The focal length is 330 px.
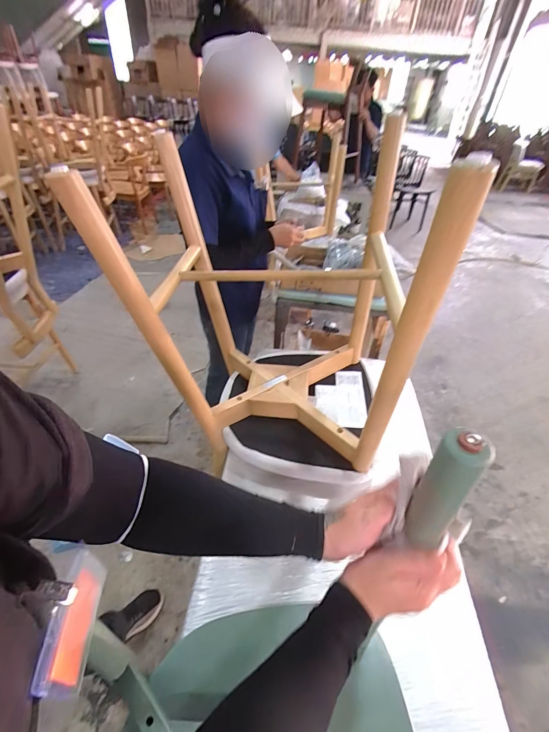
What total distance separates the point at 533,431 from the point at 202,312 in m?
1.875

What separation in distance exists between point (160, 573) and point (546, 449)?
6.353 feet

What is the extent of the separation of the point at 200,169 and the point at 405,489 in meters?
0.945

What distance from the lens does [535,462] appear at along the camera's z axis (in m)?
1.661

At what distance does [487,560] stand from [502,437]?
0.741 metres

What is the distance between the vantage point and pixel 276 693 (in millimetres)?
295

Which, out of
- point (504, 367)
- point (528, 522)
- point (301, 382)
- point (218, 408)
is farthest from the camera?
point (504, 367)

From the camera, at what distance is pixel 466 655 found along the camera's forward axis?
1.798 ft

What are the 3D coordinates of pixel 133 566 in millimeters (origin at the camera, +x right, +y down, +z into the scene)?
(-533, 754, 1242)

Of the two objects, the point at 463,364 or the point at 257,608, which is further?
the point at 463,364

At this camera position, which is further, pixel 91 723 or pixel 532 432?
pixel 532 432

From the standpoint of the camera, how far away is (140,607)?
111.4 centimetres

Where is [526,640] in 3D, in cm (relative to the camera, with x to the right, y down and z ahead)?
(86.3, 93.9, 112.8)

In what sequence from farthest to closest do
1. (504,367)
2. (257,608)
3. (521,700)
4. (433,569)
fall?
(504,367) → (521,700) → (257,608) → (433,569)

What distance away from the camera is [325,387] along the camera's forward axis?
0.915m

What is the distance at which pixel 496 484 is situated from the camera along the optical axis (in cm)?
155.4

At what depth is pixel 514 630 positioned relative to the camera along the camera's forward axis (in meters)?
1.148

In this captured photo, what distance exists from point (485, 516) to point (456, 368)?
105.9 centimetres

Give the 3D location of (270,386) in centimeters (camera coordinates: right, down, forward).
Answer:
(-1.1, 5.1, 83.4)

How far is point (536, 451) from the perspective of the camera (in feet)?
5.633

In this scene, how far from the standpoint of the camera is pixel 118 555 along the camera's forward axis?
1.261m

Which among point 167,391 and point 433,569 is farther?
point 167,391

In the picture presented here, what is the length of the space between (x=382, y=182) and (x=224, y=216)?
20.86 inches
